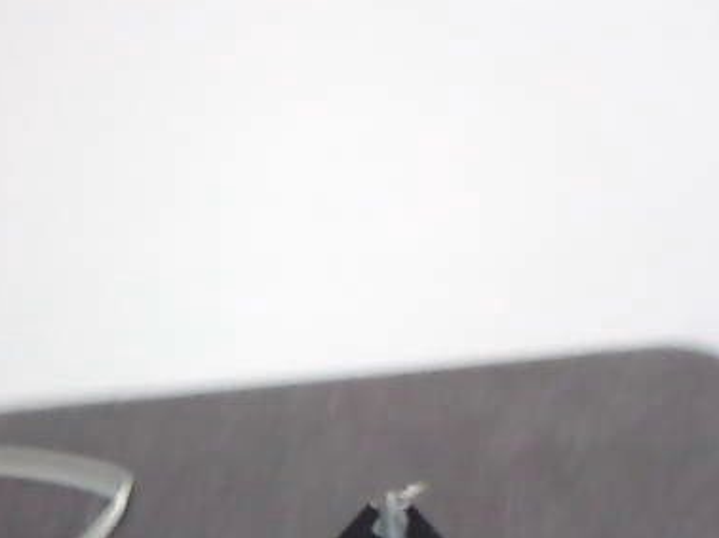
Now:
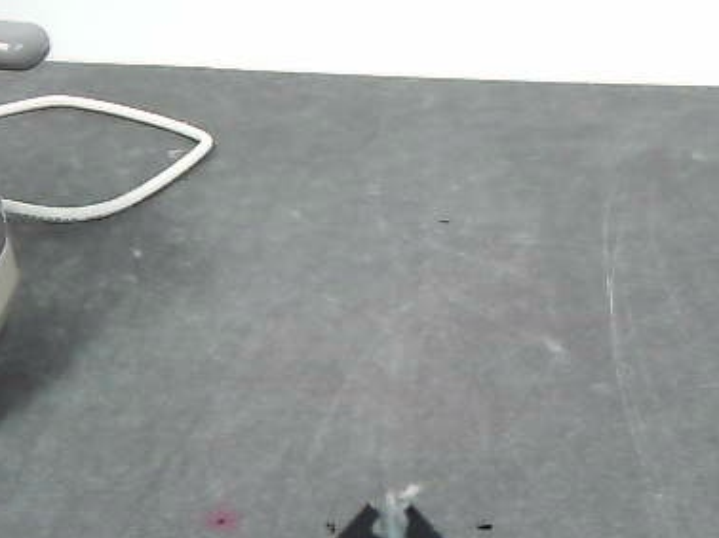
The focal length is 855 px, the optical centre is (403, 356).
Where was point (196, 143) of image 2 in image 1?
[112, 501]
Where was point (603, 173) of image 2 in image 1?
[500, 475]
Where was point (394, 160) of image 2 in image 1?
[306, 489]
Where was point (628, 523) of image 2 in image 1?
out of view
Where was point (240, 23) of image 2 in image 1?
[146, 356]
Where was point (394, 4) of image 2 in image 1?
[289, 323]
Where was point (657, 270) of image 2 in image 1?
out of view
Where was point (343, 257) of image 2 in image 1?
out of view
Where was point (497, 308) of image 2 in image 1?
out of view
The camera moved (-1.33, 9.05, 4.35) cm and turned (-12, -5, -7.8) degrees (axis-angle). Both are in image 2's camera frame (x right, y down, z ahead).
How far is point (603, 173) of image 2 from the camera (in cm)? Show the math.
In image 1: (500, 475)
Lens distortion: small
With the camera's turn undone = (500, 475) rotated by (12, 5, 7.8) degrees = (570, 313)
Disparity in y = 313 − 173 = 140 px
Pixels from centre = 313 − 356 = -43 px
Depth = (focal length × move down − pixels from centre × move ahead) ÷ disparity = (855 × 9.05 − (-43) × 4.35) ÷ 140 = (7737.75 − (-187.05)) ÷ 140 = 7924.8 ÷ 140 = 56.6 cm
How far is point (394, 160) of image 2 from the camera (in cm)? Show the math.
In image 1: (306, 489)
Lens distortion: small
With the camera's turn undone = (306, 489) rotated by (12, 5, 7.8) degrees = (377, 300)
Disparity in y = 300 − 160 = 140 px
Pixels from centre = 300 − 356 = -56 px
Depth = (focal length × move down − pixels from centre × move ahead) ÷ disparity = (855 × 9.05 − (-56) × 4.35) ÷ 140 = (7737.75 − (-243.6)) ÷ 140 = 7981.35 ÷ 140 = 57.0 cm
